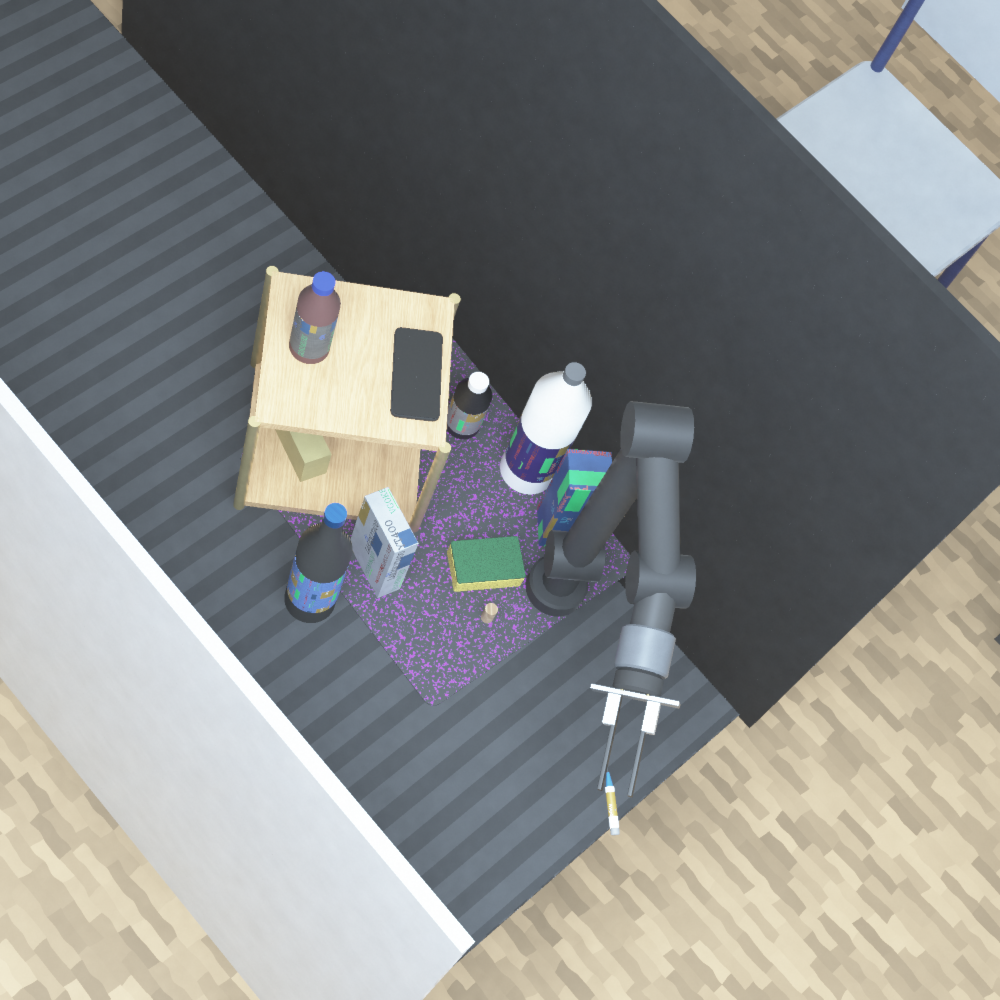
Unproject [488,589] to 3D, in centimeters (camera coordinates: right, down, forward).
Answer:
(-1.7, 13.5, 274.9)

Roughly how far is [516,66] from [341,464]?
0.69 metres

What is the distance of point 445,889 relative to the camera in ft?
8.33

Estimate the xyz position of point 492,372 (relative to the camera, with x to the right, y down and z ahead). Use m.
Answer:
(-0.014, -0.244, 3.484)

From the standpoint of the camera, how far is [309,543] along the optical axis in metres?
2.49

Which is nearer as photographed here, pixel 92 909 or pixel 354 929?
pixel 354 929

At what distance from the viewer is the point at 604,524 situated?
8.148ft

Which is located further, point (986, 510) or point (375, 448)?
point (986, 510)

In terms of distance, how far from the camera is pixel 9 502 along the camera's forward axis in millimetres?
2482

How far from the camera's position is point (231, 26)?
3.50 meters

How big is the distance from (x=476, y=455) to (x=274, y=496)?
12.98 inches

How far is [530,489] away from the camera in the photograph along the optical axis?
281.8 centimetres

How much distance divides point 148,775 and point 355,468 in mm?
565

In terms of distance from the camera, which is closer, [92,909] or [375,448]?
[375,448]

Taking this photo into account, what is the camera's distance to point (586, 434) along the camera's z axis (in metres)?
3.35

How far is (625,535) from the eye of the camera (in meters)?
3.45

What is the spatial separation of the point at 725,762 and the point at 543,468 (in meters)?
0.96

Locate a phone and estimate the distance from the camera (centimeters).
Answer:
(416,374), 256.4 centimeters
